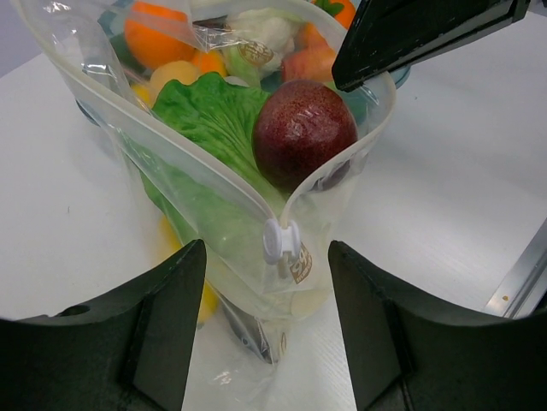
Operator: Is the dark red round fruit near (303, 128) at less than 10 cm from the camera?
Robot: No.
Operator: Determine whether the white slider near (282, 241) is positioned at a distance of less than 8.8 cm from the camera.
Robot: No.
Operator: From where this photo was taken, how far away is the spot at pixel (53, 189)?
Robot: ~40.5 cm.
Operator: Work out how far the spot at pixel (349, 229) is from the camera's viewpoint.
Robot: ~33.9 cm.
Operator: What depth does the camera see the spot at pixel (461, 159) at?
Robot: ~36.4 cm.
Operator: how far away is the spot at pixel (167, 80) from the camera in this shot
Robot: ~32.7 cm.
